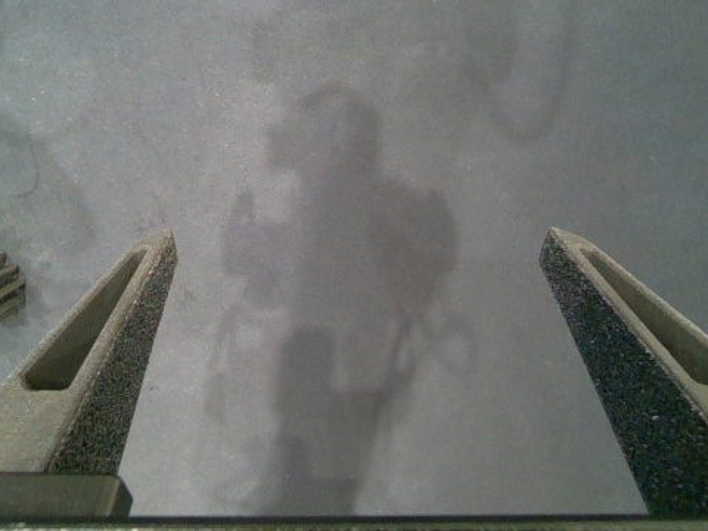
Input: I'd like the distance from the camera to the spot at pixel x=52, y=449. I need it in centimeters.
Output: 6.3 centimeters
Input: I'd like the distance from the camera to the spot at pixel x=77, y=422. I need it in centimeters.
Output: 6.9 centimeters
Input: I'd like the distance from the camera to the spot at pixel x=552, y=117. I need it in centimeters.
Output: 26.3 centimeters
Input: I'd like the distance from the camera to the spot at pixel x=682, y=34. I need it in centimeters.
Output: 25.7 centimeters
Input: I'd like the distance from the camera to the spot at pixel x=475, y=360. I need it in centimeters.
Output: 30.2 centimeters
Input: I'd like the distance from the camera to the spot at pixel x=167, y=81. I need it in centimeters.
Output: 24.1 centimeters
Input: For this image, determine the depth of the spot at pixel x=381, y=320. I need it in centimeters.
Output: 29.0 centimeters
